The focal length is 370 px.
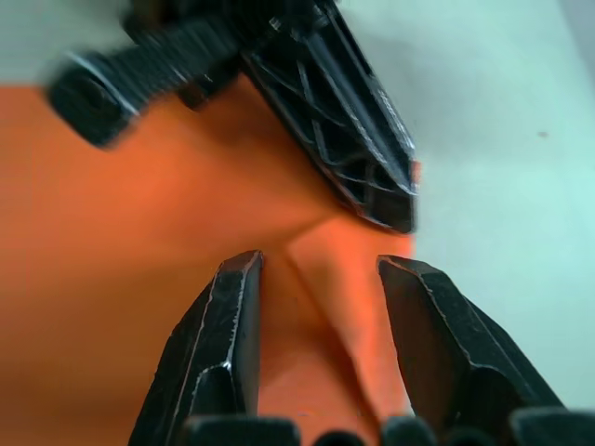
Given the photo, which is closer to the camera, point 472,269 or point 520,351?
point 520,351

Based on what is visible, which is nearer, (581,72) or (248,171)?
(248,171)

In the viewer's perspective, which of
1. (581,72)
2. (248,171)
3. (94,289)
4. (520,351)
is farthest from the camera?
(581,72)

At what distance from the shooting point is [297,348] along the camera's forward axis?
0.323ft

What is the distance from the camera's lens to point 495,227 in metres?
0.144

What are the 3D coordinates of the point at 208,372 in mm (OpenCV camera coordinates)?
(-14, 25, 58)

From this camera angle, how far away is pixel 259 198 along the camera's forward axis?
0.366ft

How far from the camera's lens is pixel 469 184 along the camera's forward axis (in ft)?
0.482

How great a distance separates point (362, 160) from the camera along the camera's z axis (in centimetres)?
10.3

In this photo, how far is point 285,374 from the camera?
9.5 cm

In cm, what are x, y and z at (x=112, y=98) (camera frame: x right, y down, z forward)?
(-3.5, -2.3, 6.8)

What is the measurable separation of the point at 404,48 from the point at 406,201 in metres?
0.089

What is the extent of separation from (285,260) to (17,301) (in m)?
0.066

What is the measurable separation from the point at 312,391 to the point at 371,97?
8.1 centimetres

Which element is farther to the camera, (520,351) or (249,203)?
(249,203)

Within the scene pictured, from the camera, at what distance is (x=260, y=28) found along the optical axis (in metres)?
0.090

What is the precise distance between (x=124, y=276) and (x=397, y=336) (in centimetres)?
7.0

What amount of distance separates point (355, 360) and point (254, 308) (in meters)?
0.039

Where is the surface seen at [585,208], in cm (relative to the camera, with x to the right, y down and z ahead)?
(13.4, -0.5, 16.7)

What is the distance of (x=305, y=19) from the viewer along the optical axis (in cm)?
8.7

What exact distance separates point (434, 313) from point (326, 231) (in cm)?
4.9

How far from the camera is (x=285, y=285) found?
4.07 inches

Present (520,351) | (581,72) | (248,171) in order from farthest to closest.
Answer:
(581,72)
(248,171)
(520,351)
